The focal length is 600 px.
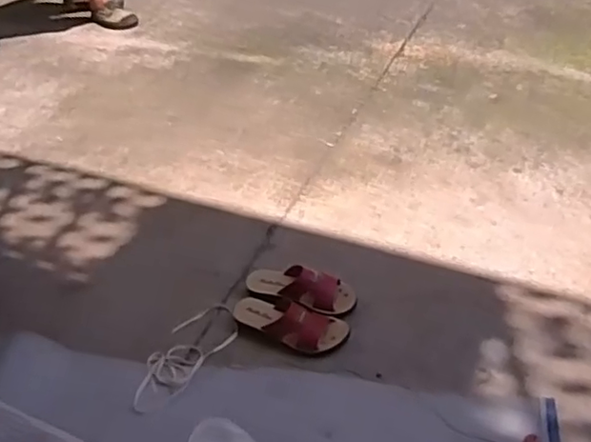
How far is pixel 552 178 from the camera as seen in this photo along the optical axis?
1454 mm

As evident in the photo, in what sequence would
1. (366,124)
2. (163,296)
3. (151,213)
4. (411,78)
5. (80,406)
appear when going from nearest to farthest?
(80,406) → (163,296) → (151,213) → (366,124) → (411,78)

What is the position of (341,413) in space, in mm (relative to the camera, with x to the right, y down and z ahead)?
(80, 336, 1051)

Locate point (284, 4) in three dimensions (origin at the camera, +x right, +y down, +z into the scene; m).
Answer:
(-0.043, -0.850, 2.368)

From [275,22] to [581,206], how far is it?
4.393 feet

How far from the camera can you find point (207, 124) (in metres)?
1.82

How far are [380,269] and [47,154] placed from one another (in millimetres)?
1066

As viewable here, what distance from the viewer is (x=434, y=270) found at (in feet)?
4.17

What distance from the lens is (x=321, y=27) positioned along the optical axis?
2.20 metres

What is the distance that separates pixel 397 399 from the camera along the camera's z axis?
1.04 metres

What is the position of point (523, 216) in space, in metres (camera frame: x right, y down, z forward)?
(0.517, -0.010, 1.369)

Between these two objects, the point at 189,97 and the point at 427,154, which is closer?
the point at 427,154

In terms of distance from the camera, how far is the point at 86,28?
7.983 feet

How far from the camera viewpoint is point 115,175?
1.63m

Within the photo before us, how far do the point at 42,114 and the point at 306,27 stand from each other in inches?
38.01

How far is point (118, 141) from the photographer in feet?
5.84

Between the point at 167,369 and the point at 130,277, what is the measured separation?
293 millimetres

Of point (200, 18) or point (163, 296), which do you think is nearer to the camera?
point (163, 296)

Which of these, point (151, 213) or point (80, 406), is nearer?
point (80, 406)

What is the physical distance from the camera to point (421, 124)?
1.70m

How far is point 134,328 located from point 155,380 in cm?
16.3

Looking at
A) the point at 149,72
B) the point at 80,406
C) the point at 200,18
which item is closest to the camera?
the point at 80,406

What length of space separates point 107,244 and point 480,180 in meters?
0.92
